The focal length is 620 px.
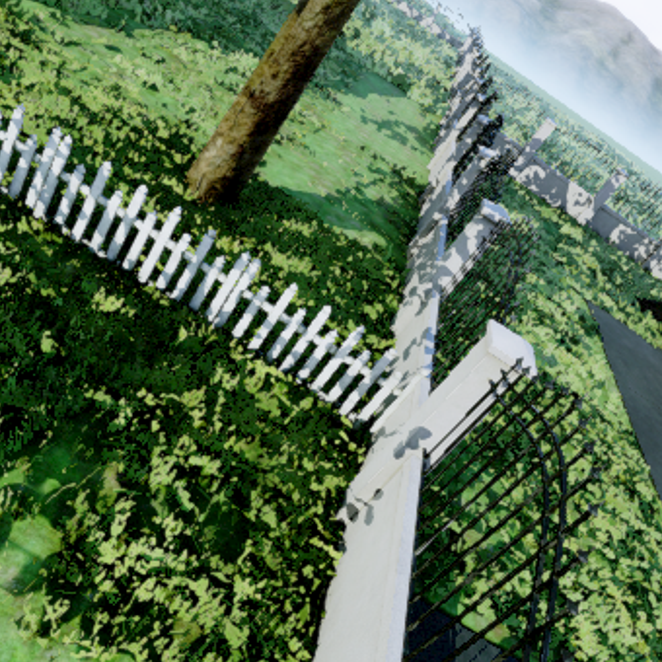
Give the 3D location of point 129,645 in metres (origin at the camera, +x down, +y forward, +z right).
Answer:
(2.09, 4.41, -1.35)

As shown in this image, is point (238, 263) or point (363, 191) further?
point (363, 191)

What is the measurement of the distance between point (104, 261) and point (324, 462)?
3134 millimetres

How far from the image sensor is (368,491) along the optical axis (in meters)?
5.91

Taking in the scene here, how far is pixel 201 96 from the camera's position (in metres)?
11.5

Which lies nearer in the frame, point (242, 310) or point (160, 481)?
point (160, 481)

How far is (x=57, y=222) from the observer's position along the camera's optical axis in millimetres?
6600

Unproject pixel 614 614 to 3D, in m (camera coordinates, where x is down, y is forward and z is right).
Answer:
(3.18, 7.35, 3.23)

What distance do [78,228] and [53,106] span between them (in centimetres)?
281

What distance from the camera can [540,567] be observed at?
3.20 meters

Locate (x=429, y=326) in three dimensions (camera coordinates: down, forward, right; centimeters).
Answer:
(-9, 758, 120)

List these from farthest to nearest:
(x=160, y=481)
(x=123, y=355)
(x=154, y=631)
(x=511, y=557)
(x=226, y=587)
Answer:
1. (x=511, y=557)
2. (x=123, y=355)
3. (x=160, y=481)
4. (x=226, y=587)
5. (x=154, y=631)

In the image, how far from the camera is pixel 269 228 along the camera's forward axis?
29.7 feet

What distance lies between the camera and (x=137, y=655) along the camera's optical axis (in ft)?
14.4

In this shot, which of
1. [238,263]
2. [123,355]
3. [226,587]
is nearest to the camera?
[226,587]

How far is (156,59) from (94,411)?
28.8ft

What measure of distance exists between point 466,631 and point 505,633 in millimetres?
551

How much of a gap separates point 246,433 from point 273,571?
129 centimetres

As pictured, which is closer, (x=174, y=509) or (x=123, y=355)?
(x=174, y=509)

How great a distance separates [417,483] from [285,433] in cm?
161

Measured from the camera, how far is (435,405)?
17.7ft

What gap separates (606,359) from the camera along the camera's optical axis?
46.2 ft

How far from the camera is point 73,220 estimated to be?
690cm
